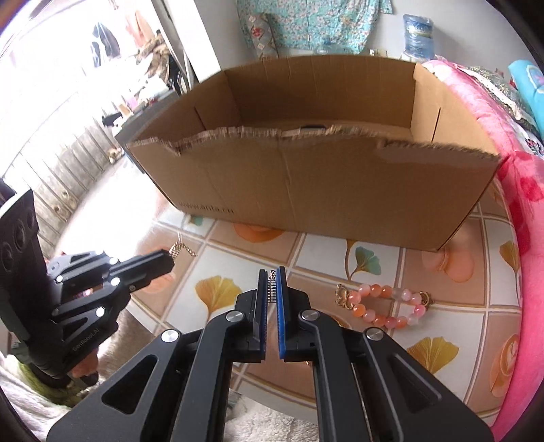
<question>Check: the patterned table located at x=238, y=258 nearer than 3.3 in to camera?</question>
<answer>no</answer>
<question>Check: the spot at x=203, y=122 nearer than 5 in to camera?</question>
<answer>no</answer>
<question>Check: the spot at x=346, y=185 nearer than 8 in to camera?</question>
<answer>yes</answer>
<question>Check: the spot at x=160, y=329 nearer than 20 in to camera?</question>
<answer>yes</answer>
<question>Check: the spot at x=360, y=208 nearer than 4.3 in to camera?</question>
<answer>no</answer>
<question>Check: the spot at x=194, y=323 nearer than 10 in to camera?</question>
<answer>yes</answer>
